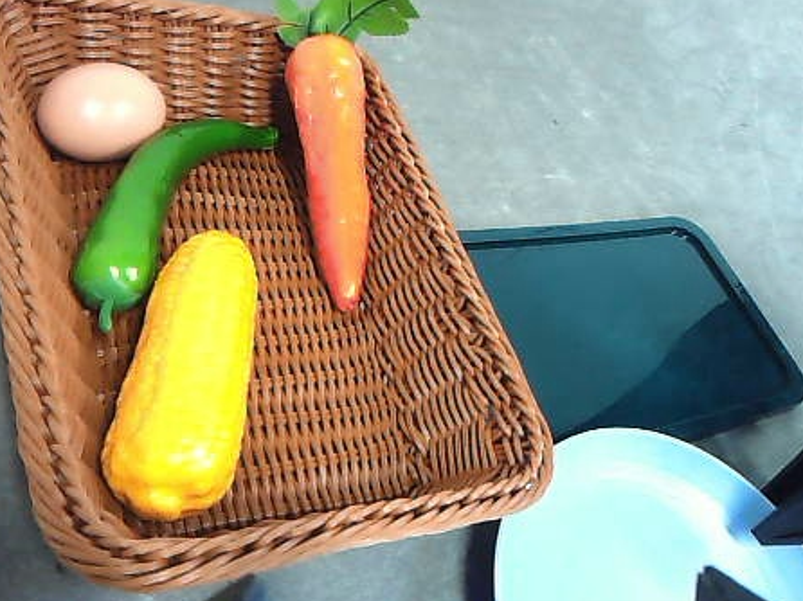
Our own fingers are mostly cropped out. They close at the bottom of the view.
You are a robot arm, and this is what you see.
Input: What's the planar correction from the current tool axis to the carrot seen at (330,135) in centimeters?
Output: 7.8 cm to the left, 5.0 cm up
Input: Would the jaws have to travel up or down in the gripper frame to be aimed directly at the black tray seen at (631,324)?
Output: down
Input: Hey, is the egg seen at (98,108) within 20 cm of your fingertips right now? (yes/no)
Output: no
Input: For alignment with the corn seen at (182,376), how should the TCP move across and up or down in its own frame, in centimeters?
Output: 11.3 cm to the left, 2.9 cm down
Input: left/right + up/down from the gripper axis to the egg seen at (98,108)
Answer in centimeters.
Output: 17.7 cm to the left, 6.3 cm up
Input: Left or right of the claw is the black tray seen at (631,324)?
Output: right
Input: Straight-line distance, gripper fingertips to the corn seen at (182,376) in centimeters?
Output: ~21.7 cm
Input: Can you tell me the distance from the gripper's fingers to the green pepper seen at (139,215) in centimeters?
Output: ~29.7 cm
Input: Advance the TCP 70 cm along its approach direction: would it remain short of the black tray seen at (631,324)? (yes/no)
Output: no
